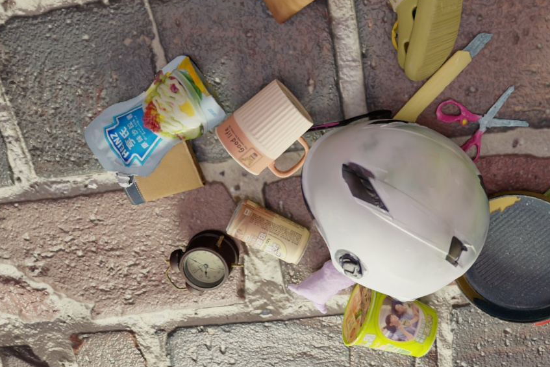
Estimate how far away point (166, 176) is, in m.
0.846
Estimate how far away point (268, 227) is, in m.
0.853
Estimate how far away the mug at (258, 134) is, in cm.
80.8
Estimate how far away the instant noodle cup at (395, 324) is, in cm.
91.7
